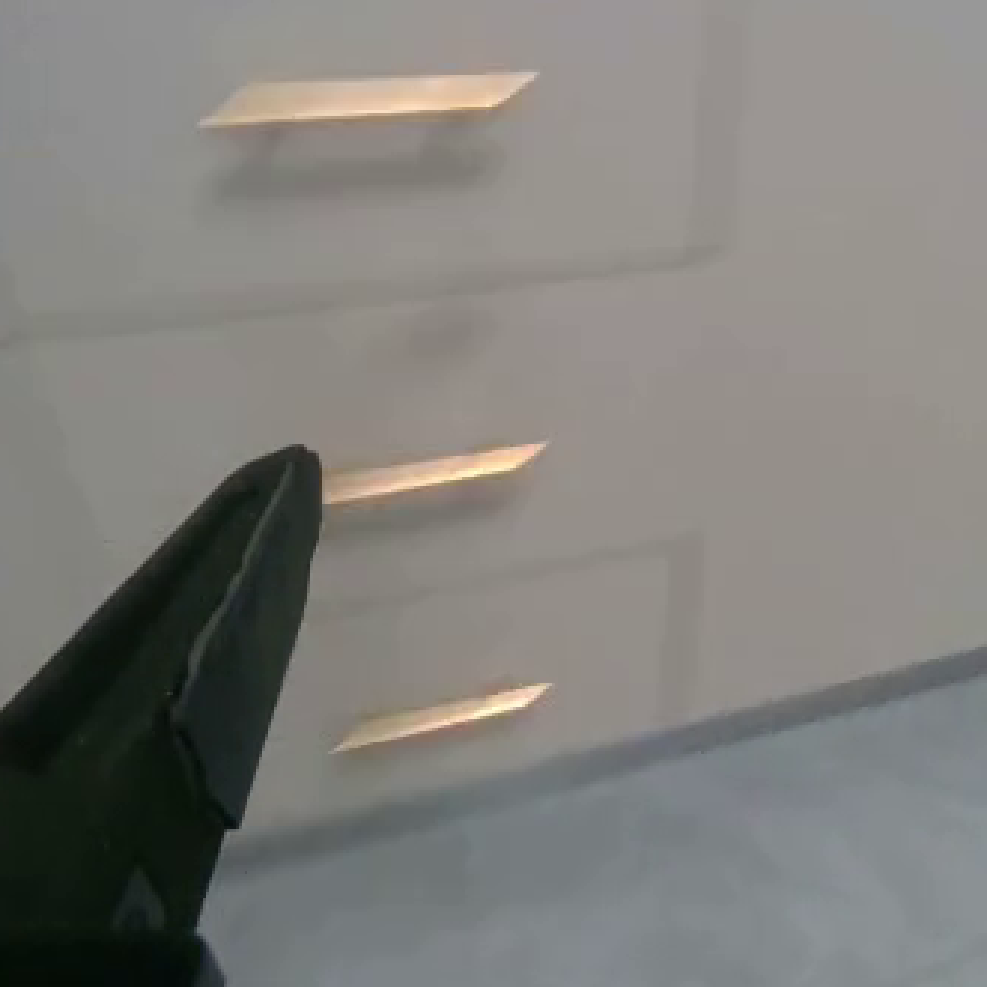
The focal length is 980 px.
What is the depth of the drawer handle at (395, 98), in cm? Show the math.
Physical span ≈ 15.0 cm
Endpoints: (221, 106), (516, 94)
Span in the image = sqrt((516 - 221)^2 + (106 - 94)^2) = 295 px
Depth = focal length * physical span / span in the image = 980 * 15.0 / 295 = 49.8 cm
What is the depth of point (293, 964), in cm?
75.8
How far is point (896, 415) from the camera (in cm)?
76.3
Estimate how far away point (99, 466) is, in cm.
55.6
